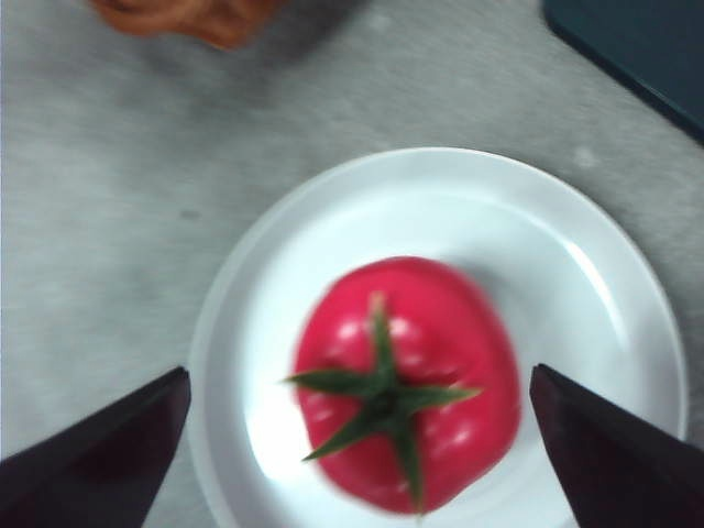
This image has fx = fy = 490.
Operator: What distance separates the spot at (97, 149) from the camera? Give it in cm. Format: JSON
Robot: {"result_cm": 28.1}
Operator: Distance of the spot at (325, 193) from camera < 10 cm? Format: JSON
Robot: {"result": false}
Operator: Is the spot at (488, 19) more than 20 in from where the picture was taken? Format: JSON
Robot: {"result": false}
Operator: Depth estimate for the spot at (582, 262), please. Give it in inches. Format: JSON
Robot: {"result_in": 7.7}
